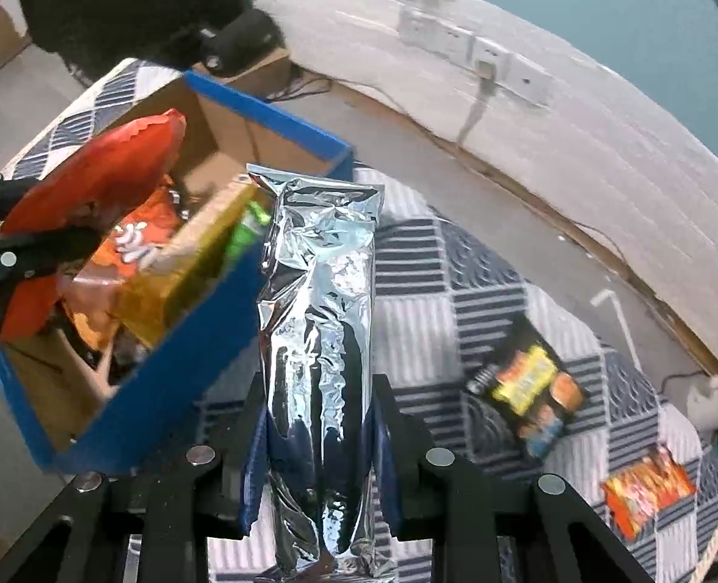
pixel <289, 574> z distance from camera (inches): 3.5
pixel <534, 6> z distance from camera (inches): 18.3
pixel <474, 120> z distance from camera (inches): 30.4
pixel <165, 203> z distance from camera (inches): 11.8
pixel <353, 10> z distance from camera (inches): 27.8
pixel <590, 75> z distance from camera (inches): 19.7
